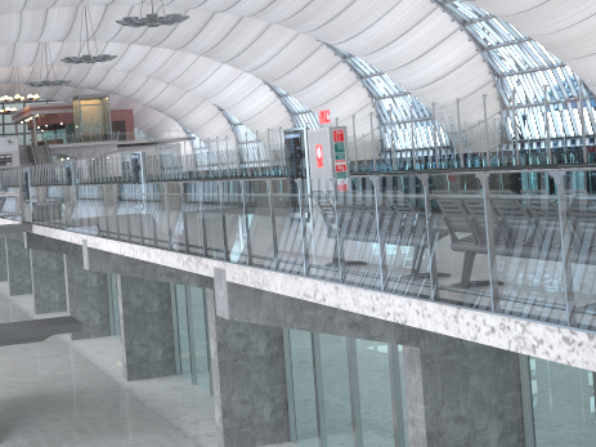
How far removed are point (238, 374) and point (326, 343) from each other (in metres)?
2.91

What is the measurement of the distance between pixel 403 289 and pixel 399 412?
36.2 ft

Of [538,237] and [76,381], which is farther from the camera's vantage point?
[76,381]

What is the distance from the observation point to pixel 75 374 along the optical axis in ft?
119

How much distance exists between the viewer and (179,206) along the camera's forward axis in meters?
17.0

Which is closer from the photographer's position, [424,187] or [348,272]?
[424,187]

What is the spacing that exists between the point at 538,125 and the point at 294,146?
16.4 feet

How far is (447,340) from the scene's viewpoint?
1632 cm

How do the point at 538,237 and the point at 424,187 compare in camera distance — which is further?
the point at 424,187

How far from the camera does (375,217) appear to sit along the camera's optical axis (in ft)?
34.6

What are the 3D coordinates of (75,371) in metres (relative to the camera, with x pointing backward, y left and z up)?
(-36.73, 7.16, -4.74)

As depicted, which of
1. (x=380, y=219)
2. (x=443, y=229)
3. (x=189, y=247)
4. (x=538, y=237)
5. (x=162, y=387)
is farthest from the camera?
(x=162, y=387)

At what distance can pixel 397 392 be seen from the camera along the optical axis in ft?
68.0

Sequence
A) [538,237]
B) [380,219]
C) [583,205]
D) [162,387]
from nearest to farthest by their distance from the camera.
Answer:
[583,205] → [538,237] → [380,219] → [162,387]

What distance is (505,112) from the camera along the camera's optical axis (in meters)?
20.0

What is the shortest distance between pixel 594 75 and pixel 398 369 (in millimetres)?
43482

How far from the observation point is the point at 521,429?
55.0ft

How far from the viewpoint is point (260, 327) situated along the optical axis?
1021 inches

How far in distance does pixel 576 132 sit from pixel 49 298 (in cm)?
3951

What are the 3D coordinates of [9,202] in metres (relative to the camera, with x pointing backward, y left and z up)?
(-36.97, 9.43, 0.67)

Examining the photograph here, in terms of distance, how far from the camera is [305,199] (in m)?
12.1

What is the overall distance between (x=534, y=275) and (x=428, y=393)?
8.32 metres

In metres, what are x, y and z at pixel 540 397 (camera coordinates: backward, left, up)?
(-16.38, -3.39, -2.43)
